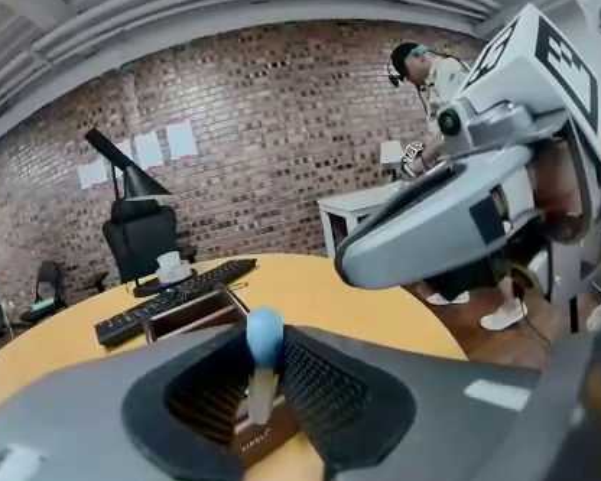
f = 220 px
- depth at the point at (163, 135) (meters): 1.40
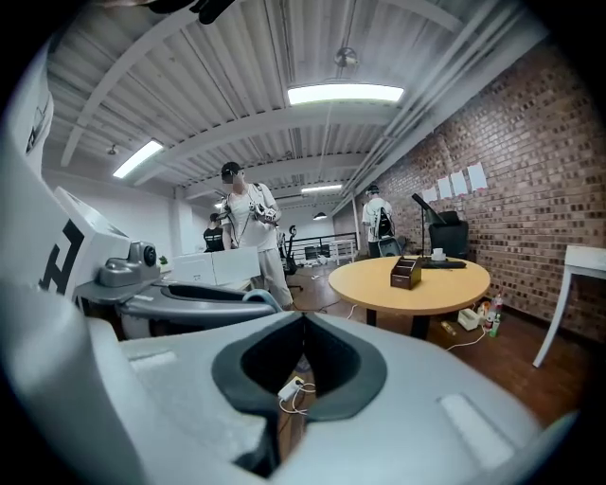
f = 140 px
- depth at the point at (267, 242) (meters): 1.43
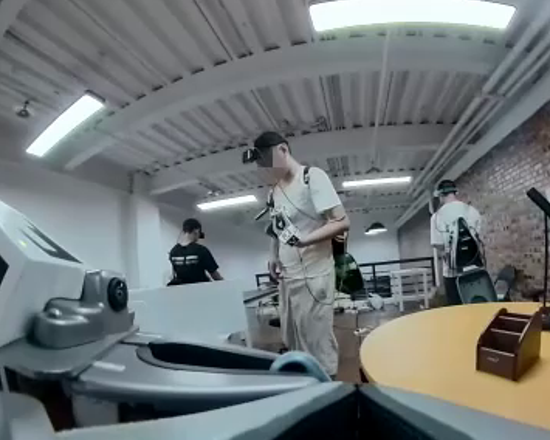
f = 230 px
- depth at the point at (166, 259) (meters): 4.64
